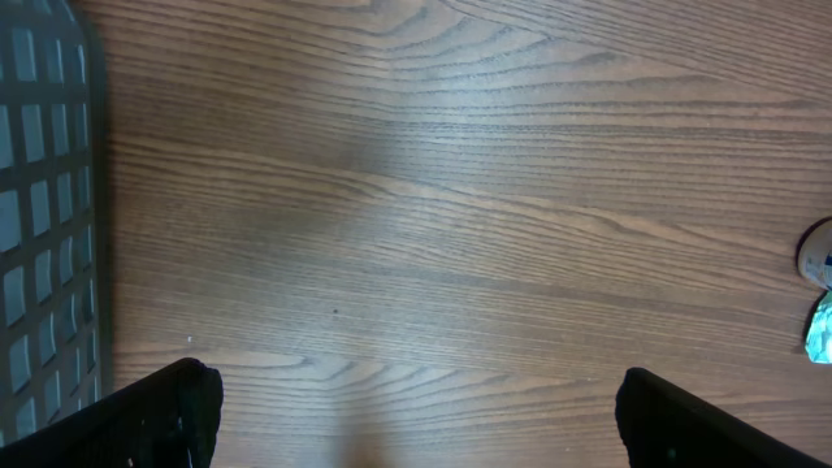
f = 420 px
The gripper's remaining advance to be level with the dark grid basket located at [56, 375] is 11 cm.
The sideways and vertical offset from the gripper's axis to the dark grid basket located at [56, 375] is 20 cm left and 10 cm down.
